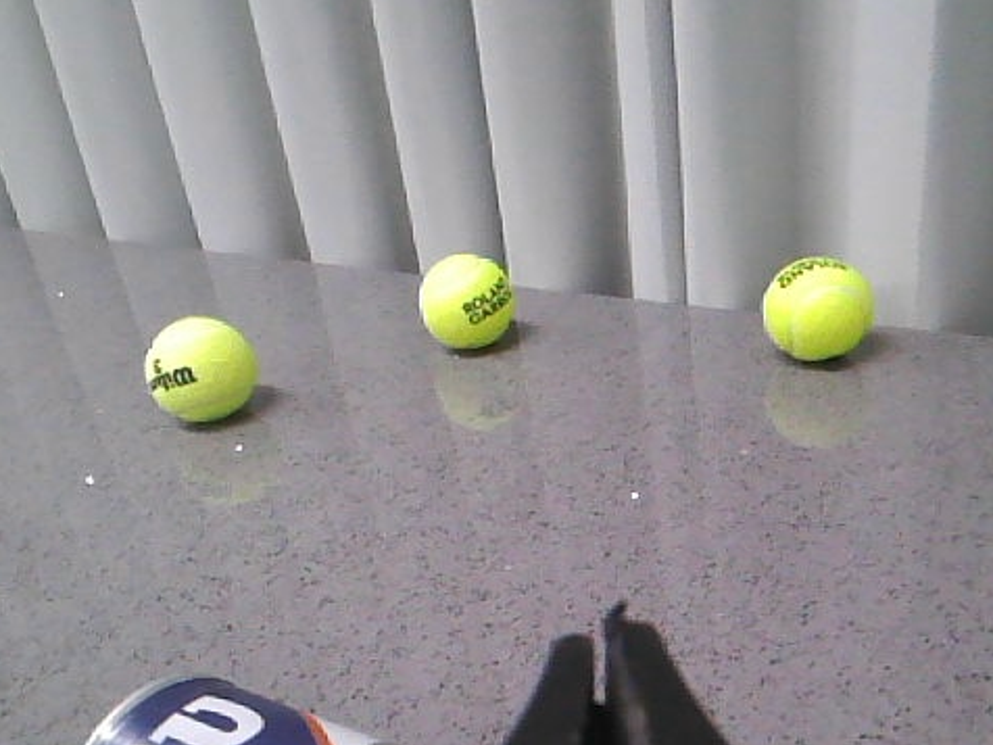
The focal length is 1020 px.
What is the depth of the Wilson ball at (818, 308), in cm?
63.4
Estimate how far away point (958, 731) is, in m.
0.383
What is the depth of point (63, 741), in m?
0.425
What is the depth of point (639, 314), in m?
0.784
